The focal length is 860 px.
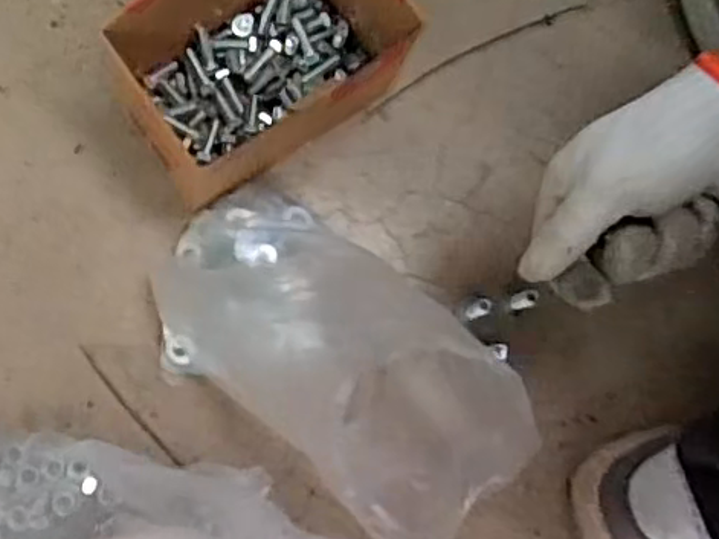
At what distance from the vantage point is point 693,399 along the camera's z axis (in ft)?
2.145

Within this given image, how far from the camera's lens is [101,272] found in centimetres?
59.6

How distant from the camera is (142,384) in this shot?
0.588 metres

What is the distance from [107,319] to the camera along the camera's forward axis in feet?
1.941

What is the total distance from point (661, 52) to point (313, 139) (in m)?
0.269

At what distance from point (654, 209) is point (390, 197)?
0.217 meters

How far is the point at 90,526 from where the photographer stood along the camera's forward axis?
1.814ft

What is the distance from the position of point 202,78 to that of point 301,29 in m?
0.082

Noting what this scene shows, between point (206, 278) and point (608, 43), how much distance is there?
35.8 centimetres

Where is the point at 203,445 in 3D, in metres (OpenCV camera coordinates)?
(-0.107, 0.120, 0.588)

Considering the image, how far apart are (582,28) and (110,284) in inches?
16.06

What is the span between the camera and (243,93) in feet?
2.049

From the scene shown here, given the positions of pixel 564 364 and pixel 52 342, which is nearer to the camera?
pixel 52 342

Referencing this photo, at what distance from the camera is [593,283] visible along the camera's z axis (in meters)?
0.480

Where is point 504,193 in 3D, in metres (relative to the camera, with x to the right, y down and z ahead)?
(0.102, -0.057, 0.661)

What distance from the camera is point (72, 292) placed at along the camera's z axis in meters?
0.590

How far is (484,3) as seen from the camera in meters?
0.686

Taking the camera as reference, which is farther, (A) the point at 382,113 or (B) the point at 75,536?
(A) the point at 382,113

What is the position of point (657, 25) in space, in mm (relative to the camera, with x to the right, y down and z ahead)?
(220, -187, 698)

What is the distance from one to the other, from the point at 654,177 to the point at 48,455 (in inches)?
15.60
